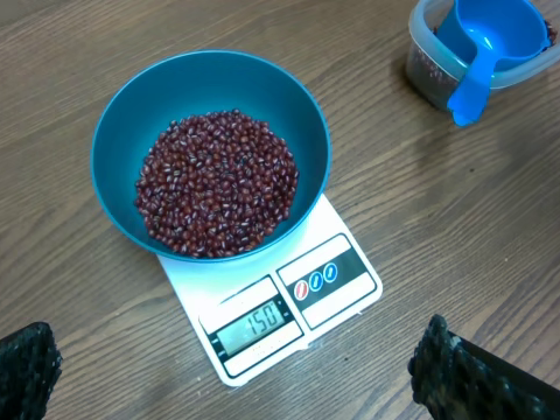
The display near [260, 321] — depth in mm? No need to be exact.

303 mm.

What is the current distance between the fingertips and the bowl near [209, 81] in mm? No need to be exact.

262 mm.

How far do I shift left or right to line up with the display near [260, 321] in mm? No need to be exact.

Right by 15 mm.

Tell me the along-axis distance from the gripper's tips to the white scale near [268, 299]. (in mm) No need to be exact.

174 mm.

You're looking through the wrist camera. How would you move to aim straight at the small blue scoop near [502, 23] in mm? No need to be exact.

Right by 255 mm, up by 75 mm.

would 700 mm of forward travel leave the gripper short of the small blue scoop near [502, 23]

Nope.

What lateral offset do the fingertips have to make up to be aligned with the white scale near [268, 299] in mm? No need to be exact.

Right by 21 mm.

